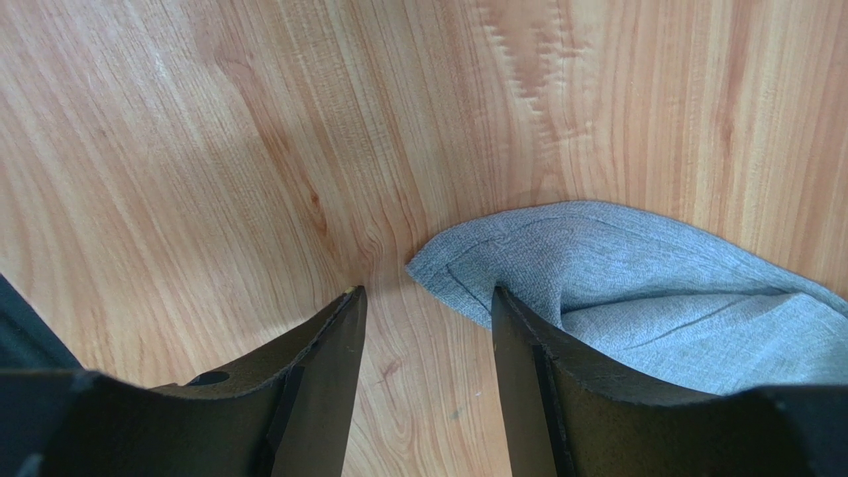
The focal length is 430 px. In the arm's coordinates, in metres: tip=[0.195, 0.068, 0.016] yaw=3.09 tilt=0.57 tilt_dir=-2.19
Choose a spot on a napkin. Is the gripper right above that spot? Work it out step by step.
Napkin: pixel (637, 288)
Going straight down, the gripper lands at: (420, 286)
Gap right in the picture ≈ 0.100 m
Gap up in the picture ≈ -0.016 m
Picture right, in the arm's axes = (cos(yaw), sin(yaw)) = (cos(3.09), sin(3.09)) = (-0.999, 0.052)
Picture up, in the arm's axes = (-sin(yaw), cos(yaw)) = (-0.052, -0.999)
Move = gap right × picture right + gap up × picture up = 0.100 × (-0.999, 0.052) + (-0.016) × (-0.052, -0.999) = (-0.099, 0.021) m
Goal = tip + move = (0.195, 0.068) + (-0.099, 0.021) = (0.096, 0.089) m
Distance to move = √((-0.099)² + 0.021²) = 0.101 m
Lined up (within 0.02 m)? 0.101 ≥ 0.02, so no
